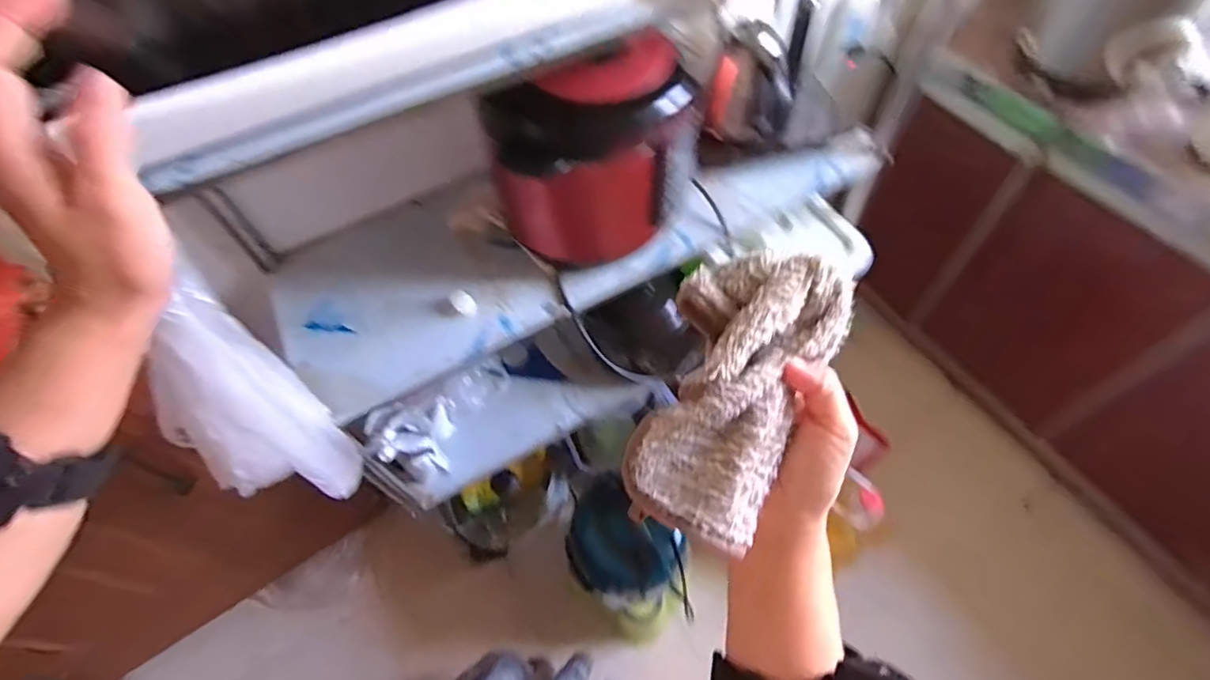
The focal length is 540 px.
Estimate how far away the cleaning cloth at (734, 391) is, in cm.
29.0
